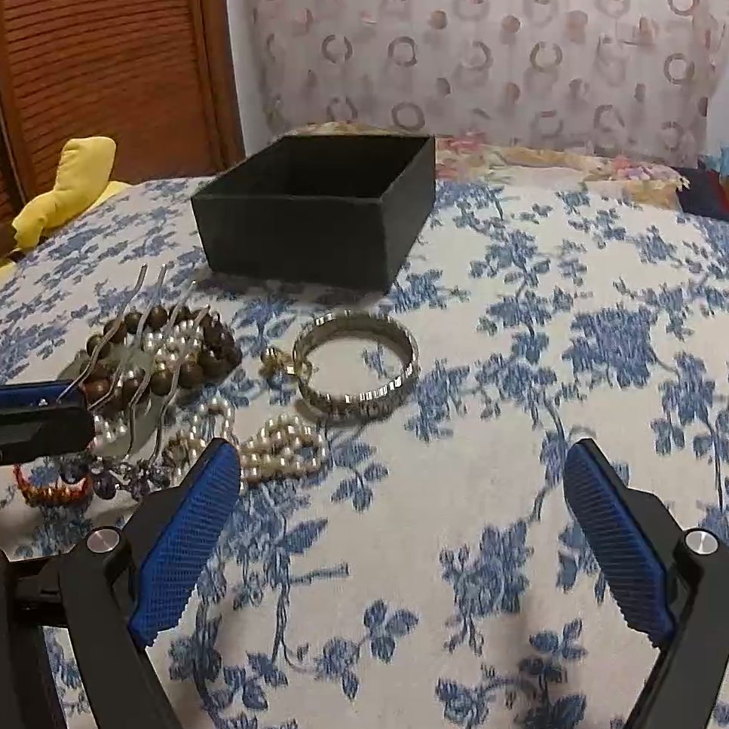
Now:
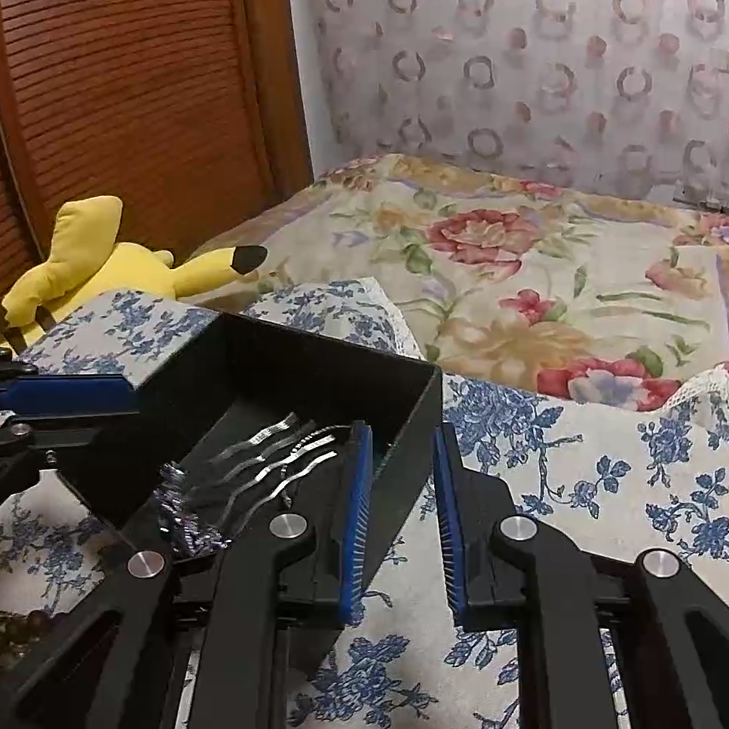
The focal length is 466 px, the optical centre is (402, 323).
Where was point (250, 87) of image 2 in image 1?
[204, 63]
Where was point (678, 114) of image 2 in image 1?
[587, 82]
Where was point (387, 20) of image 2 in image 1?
[317, 7]
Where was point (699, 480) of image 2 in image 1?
[600, 212]
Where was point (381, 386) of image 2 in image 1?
[403, 156]
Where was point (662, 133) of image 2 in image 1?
[572, 100]
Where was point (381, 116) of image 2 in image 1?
[310, 97]
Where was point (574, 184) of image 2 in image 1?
[493, 143]
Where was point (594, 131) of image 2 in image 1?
[509, 100]
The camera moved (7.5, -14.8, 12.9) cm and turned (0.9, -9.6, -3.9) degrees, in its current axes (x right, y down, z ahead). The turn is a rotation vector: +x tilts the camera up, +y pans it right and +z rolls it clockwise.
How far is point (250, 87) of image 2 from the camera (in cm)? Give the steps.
Match in image 1: (204, 63)
Lens distortion: too large to triangulate
Depth by eye ≈ 113.1 cm
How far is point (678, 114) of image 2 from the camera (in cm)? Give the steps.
Match in image 1: (587, 82)
Lens distortion: too large to triangulate
Depth by eye ≈ 147.1 cm
